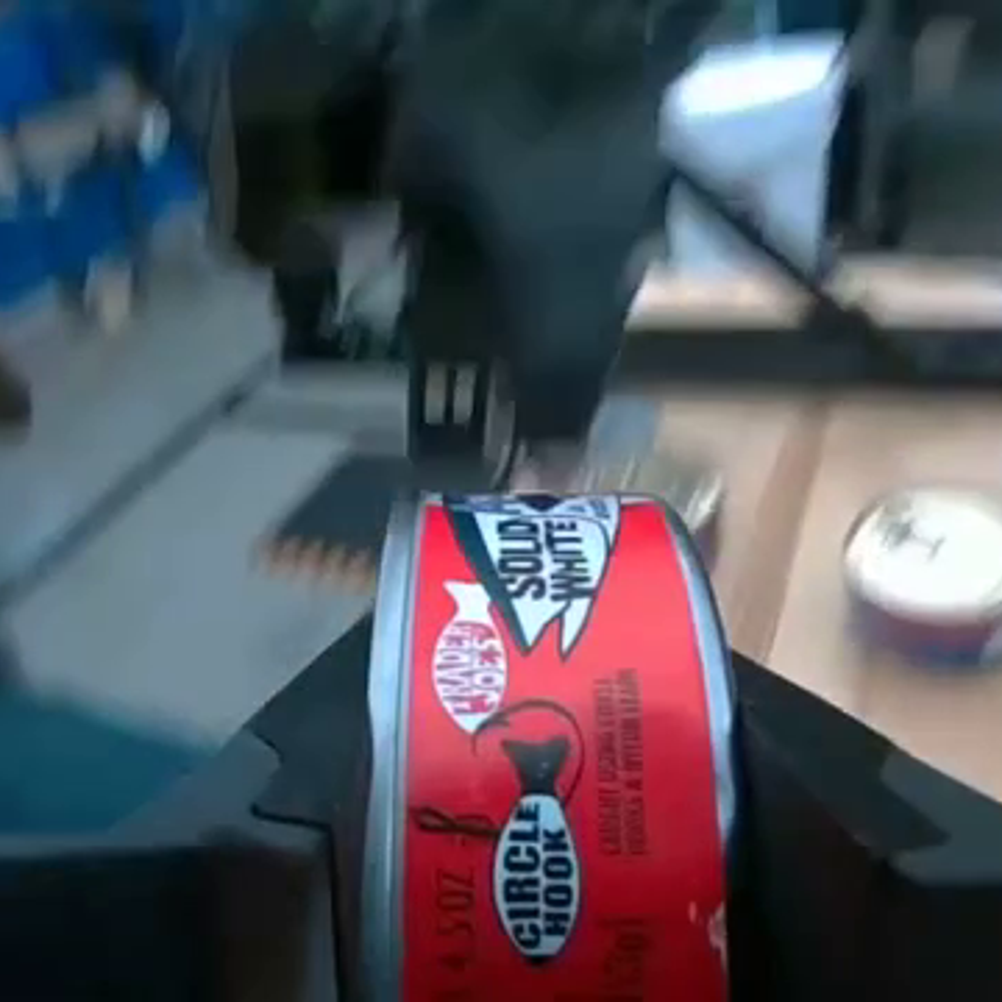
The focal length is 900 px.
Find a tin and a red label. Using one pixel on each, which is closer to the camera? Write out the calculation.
Tin: at (944, 555), depth ≈ 40.7 cm
Red label: at (560, 783), depth ≈ 7.9 cm
Depths: 7.9 < 40.7
Closer: red label
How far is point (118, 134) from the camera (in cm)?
347.0
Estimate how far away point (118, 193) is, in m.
3.53
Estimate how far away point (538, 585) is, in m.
0.09
